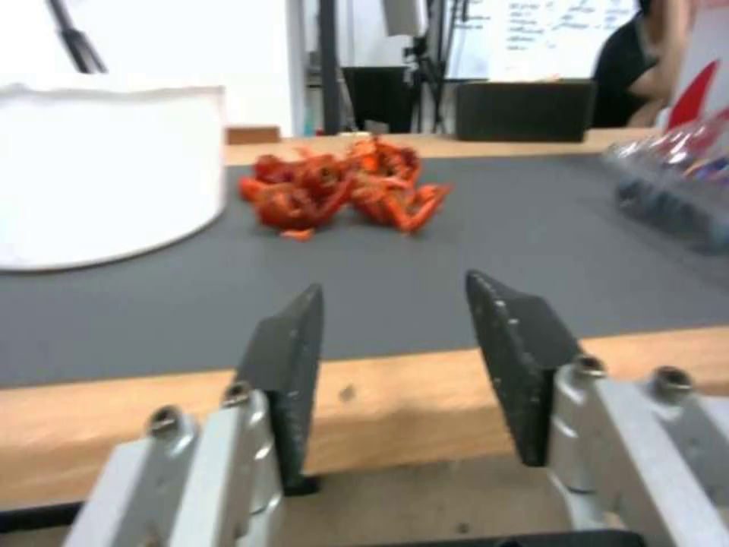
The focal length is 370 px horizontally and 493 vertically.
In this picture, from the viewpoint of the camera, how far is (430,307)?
210mm

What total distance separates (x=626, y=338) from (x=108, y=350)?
0.841ft

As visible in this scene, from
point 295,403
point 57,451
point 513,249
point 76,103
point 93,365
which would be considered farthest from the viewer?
point 513,249

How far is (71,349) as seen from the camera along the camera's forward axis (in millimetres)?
178

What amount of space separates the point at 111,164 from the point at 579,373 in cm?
26.4

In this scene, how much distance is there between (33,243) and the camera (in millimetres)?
226

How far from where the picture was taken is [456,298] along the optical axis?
0.217 metres

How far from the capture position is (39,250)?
0.228 meters

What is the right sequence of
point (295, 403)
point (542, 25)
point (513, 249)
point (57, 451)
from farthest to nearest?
point (542, 25), point (513, 249), point (57, 451), point (295, 403)

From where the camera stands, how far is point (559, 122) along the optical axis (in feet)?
2.137

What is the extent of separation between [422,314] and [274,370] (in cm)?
12.4

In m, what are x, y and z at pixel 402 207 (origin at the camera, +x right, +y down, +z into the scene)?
(0.032, -0.041, 0.288)

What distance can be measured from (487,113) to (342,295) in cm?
54.6

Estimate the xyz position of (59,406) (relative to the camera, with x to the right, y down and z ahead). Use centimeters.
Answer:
(-12.3, 3.9, 15.0)

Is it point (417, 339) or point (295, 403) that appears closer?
point (295, 403)

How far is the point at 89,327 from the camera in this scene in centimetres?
19.3

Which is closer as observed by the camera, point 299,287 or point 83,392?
point 83,392

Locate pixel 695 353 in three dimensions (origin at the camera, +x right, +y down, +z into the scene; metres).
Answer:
(0.160, 0.027, 0.174)

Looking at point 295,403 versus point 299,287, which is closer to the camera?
point 295,403

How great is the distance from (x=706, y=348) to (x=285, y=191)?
0.261 metres

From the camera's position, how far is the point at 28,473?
0.130 meters

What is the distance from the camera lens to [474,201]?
14.57 inches

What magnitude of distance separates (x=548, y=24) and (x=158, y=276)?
3.052m
